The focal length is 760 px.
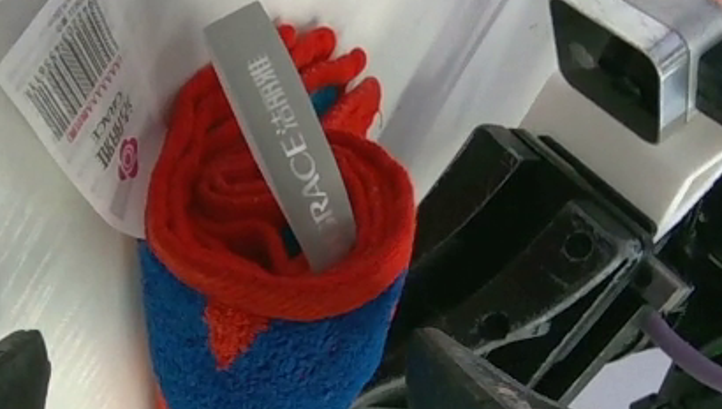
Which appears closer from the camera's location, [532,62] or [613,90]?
[613,90]

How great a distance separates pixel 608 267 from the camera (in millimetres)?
221

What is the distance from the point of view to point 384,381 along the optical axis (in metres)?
0.23

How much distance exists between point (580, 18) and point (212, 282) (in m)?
0.13

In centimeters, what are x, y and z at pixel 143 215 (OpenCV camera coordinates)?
(-5.0, 0.3, 16.8)

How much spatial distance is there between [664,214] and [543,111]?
49 millimetres

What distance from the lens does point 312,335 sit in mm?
158

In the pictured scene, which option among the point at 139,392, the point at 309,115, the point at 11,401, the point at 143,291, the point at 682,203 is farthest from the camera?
the point at 682,203

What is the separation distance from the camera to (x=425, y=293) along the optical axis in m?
0.25

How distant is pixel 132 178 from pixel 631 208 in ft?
0.50

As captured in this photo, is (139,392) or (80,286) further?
(139,392)

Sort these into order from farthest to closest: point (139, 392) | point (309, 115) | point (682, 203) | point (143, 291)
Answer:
point (682, 203)
point (139, 392)
point (143, 291)
point (309, 115)

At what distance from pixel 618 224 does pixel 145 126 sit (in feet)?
0.47

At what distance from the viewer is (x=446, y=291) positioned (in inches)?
9.72

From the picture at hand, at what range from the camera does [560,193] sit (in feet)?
0.80

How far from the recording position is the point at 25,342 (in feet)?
0.40

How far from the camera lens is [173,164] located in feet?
0.52

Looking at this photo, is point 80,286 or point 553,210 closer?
point 80,286

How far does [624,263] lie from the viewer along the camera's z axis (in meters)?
0.23

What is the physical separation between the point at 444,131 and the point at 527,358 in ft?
0.40

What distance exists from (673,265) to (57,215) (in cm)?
22.9

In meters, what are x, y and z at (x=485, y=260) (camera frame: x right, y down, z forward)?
(0.038, 0.018, 0.248)

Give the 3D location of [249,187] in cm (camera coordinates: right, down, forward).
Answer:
(-2.4, -0.3, 16.0)
